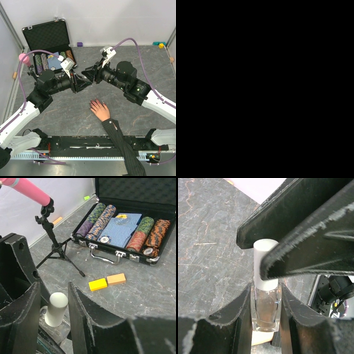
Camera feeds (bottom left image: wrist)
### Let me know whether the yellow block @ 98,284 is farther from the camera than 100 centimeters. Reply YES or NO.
NO

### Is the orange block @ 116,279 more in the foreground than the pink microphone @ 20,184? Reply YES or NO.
NO

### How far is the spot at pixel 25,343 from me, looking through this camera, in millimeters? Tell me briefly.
The camera sees the spot at pixel 25,343 at a depth of 66 millimeters.

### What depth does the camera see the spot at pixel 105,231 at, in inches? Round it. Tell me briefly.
Seen from the camera, the spot at pixel 105,231 lies at a depth of 25 inches.

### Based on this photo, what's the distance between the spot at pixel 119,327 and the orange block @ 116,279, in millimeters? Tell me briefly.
Straight-line distance, the spot at pixel 119,327 to the orange block @ 116,279: 503 millimeters.

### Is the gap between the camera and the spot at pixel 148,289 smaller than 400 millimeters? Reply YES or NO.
NO

